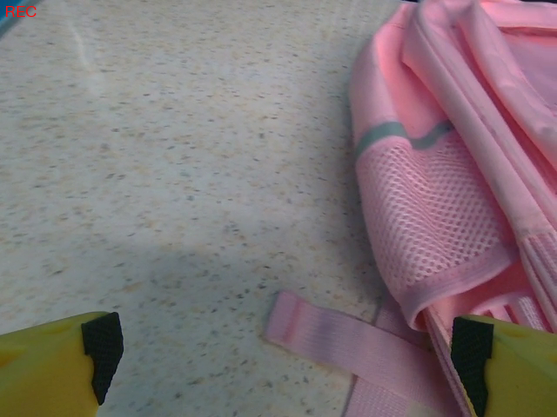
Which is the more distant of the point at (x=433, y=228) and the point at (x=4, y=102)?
The point at (x=4, y=102), it's more distant.
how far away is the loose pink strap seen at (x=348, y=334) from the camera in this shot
6.7 inches.
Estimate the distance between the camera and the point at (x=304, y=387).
Its depth is about 6.1 inches.
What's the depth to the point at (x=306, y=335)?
6.6 inches from the camera.
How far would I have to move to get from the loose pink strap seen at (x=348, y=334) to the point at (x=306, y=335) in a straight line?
Estimated: 0.8 inches.
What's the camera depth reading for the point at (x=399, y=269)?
That's 5.8 inches.
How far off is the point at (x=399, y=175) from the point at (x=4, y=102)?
I'd say 10.3 inches.
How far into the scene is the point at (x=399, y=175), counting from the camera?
About 6.3 inches from the camera.
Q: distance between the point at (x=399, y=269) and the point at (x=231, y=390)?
Best guess: 3.6 inches.
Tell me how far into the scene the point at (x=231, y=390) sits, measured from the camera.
5.9 inches or so.
